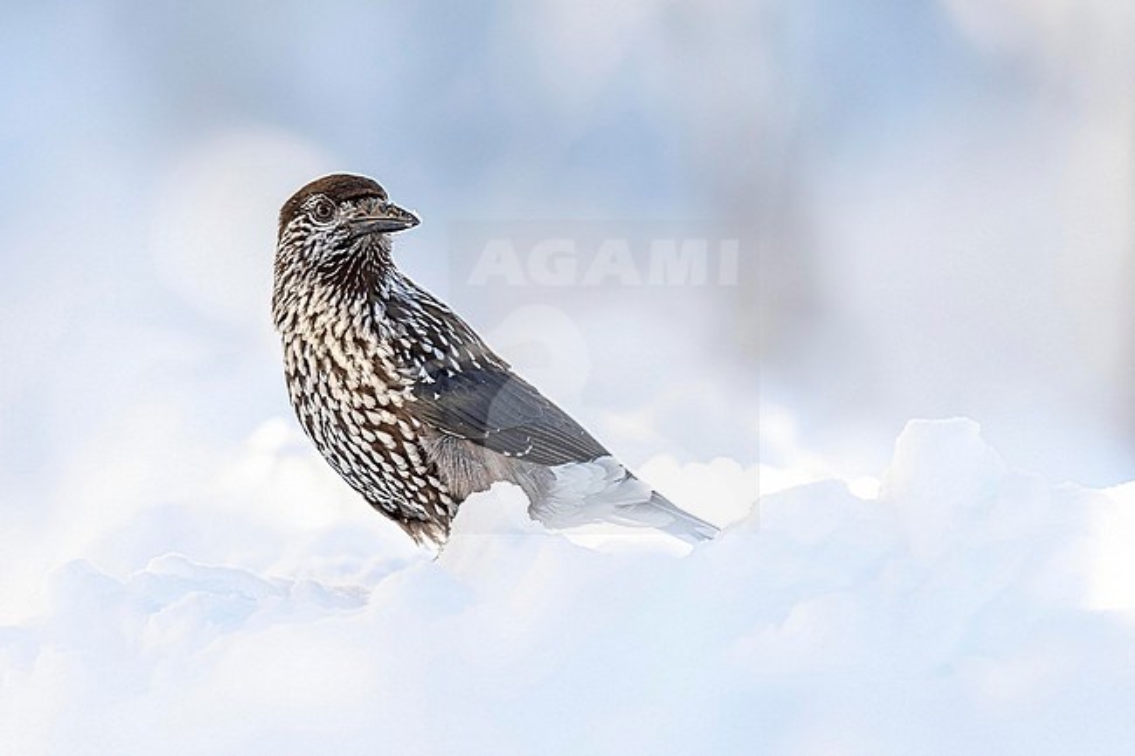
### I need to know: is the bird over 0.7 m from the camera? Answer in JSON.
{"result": true}

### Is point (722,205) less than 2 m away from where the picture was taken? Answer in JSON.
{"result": true}

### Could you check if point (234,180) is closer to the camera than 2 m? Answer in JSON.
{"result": true}

